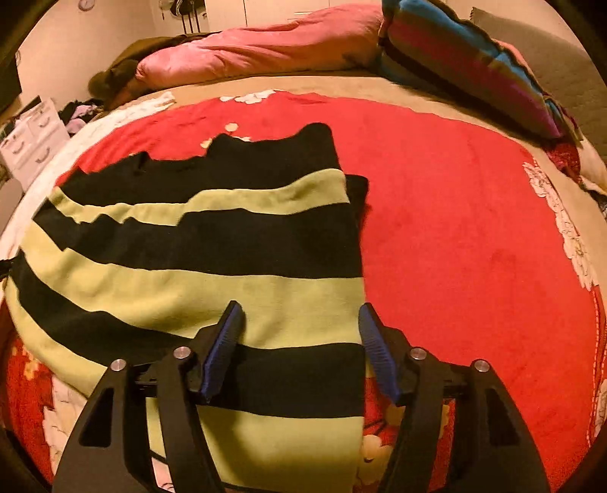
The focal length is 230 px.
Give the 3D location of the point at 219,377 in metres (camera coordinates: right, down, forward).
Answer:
(-0.031, 0.048, 0.074)

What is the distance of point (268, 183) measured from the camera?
14.2cm

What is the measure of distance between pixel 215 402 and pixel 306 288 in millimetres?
73

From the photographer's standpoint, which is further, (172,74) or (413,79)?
(172,74)

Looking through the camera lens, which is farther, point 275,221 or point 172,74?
point 172,74

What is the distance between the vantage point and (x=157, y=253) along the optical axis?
124 millimetres

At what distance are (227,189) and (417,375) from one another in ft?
0.477

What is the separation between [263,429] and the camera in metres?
0.080

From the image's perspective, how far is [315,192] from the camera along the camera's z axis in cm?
13.0

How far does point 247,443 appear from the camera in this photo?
0.253 ft

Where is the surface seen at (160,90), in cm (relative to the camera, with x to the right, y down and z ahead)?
(-52.4, -58.8, 59.0)

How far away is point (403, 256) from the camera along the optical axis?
0.148m

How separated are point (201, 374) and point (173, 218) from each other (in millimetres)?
116

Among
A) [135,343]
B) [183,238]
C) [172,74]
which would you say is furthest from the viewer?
[172,74]

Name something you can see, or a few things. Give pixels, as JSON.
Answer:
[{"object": "pink pillow", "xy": [265, 49]}]

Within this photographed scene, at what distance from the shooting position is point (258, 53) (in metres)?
0.439

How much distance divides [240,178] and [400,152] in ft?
0.556

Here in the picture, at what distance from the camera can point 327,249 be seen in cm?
11.8
